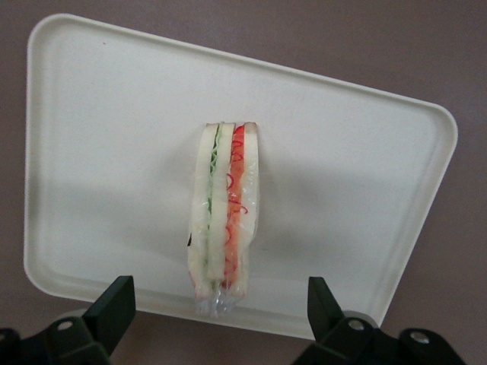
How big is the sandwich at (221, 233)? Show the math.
Real size ~ 14.7 cm
Edges: (216, 306), (231, 123)
Size in the image = sqrt((231 - 216)**2 + (306 - 123)**2) = 184 px
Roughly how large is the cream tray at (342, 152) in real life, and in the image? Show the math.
Real size ~ 38.1 cm
Edges: (26, 146), (415, 241)
Size in the image = sqrt((415 - 26)**2 + (241 - 146)**2) = 400 px
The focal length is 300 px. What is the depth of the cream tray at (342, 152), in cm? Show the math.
Depth = focal length * real size / size in the image = 300 * 38.1 / 400 = 28.6 cm
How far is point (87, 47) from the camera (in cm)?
24.6
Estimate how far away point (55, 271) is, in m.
0.304
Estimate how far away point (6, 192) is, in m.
0.280
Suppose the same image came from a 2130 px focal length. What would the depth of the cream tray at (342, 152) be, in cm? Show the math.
Depth = focal length * real size / size in the image = 2130 * 38.1 / 400 = 202.9 cm
